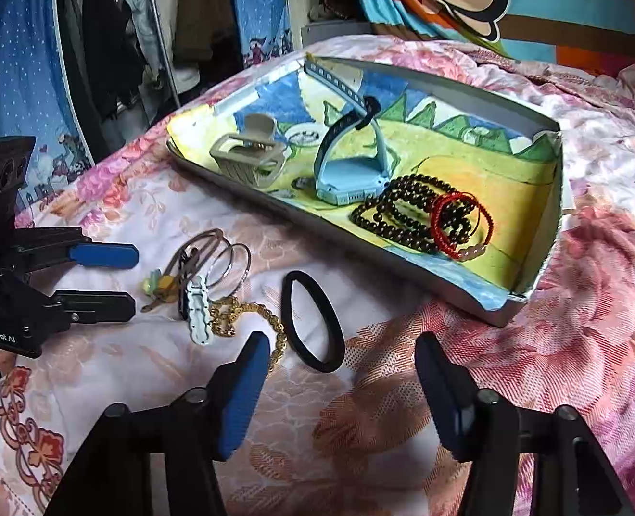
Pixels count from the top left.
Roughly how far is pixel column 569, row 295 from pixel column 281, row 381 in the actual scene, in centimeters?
17.1 cm
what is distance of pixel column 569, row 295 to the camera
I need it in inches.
4.8 in
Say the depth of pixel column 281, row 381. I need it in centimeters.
14.6 cm
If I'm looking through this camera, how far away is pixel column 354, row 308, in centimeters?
17.4 cm
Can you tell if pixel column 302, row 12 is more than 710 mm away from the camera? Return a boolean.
true
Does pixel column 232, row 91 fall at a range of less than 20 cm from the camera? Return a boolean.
false
